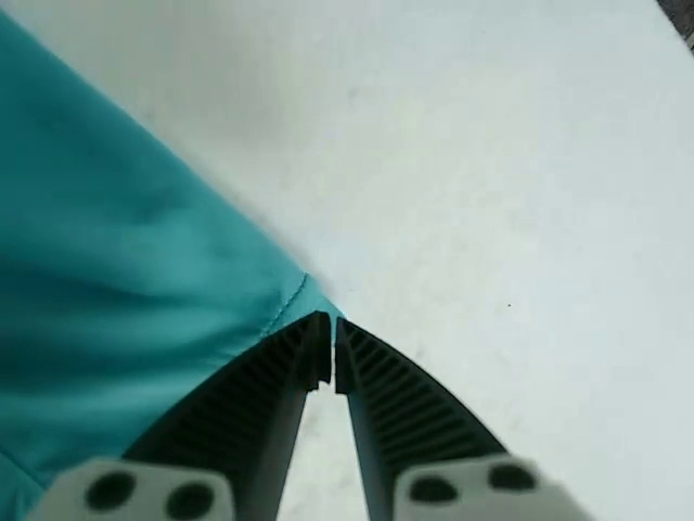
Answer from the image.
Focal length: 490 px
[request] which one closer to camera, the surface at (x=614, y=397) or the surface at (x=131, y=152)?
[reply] the surface at (x=131, y=152)
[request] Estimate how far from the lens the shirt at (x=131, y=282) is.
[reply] 18.6 cm
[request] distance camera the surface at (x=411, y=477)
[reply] 7.6 cm
